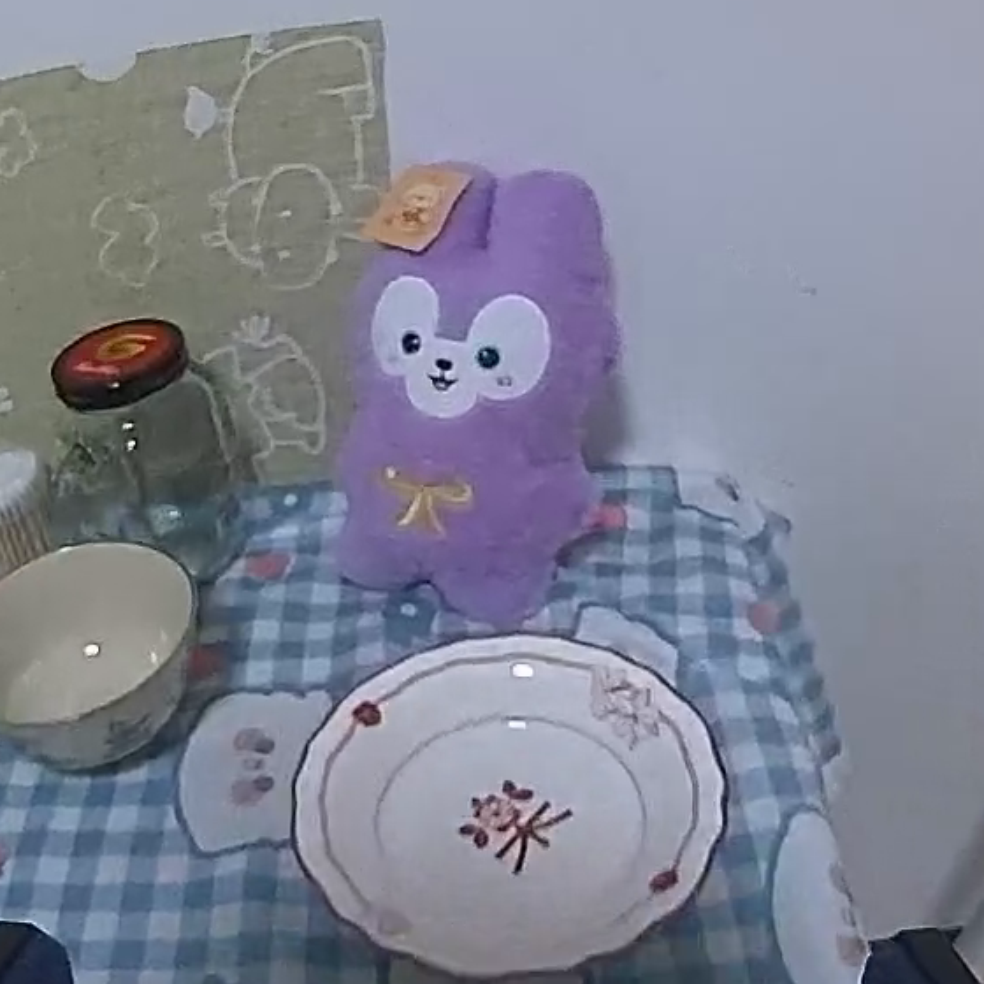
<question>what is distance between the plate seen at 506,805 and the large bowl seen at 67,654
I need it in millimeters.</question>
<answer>~229 millimeters</answer>
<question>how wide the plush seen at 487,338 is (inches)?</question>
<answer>~4.5 inches</answer>
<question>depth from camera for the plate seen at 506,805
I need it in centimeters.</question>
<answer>~46.1 centimeters</answer>
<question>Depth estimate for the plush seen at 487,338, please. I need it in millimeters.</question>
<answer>~488 millimeters</answer>
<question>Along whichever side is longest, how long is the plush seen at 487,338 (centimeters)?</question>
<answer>~21.7 centimeters</answer>
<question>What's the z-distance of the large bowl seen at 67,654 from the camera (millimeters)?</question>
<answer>~511 millimeters</answer>
